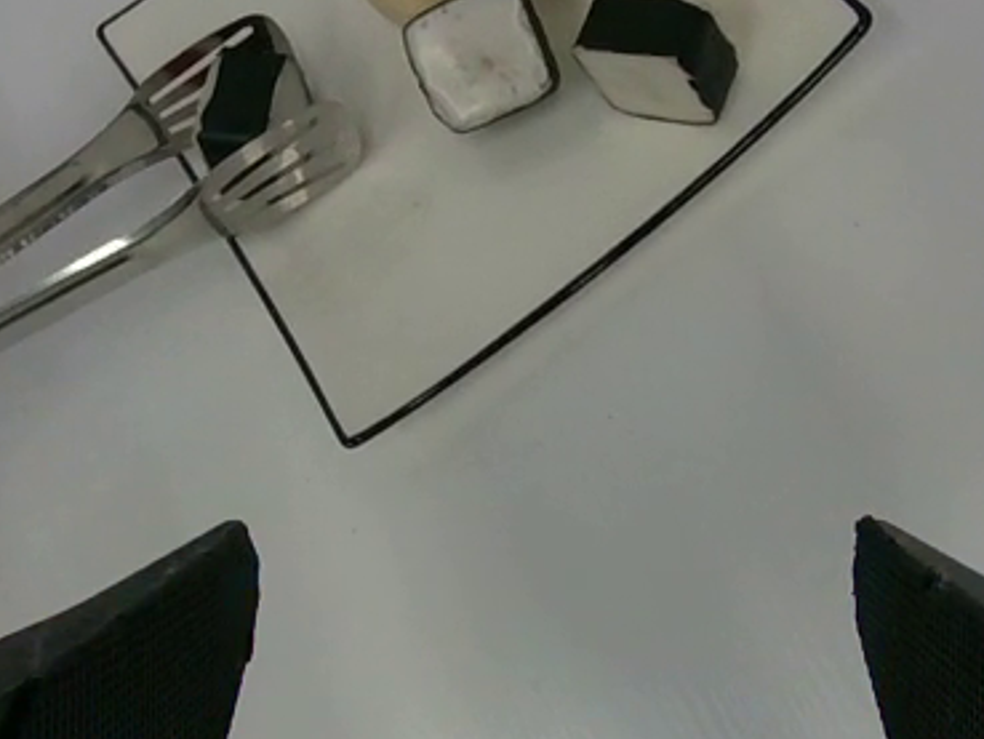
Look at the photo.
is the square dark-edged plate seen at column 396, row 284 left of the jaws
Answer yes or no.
Yes
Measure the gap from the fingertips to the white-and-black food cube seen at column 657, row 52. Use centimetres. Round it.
20 centimeters
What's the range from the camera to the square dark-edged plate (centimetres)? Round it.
37 centimeters
